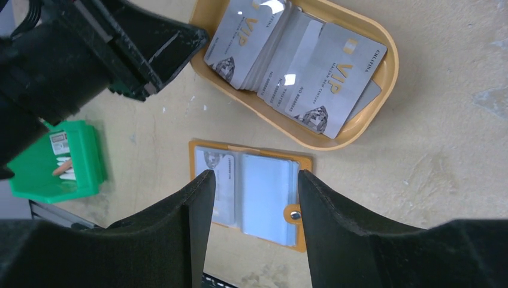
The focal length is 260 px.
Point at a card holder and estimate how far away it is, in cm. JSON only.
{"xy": [256, 207], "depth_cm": 28.5}
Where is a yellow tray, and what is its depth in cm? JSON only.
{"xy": [206, 17], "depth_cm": 25.2}
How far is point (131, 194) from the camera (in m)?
0.417
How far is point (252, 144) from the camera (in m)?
0.286
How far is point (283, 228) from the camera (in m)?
0.274
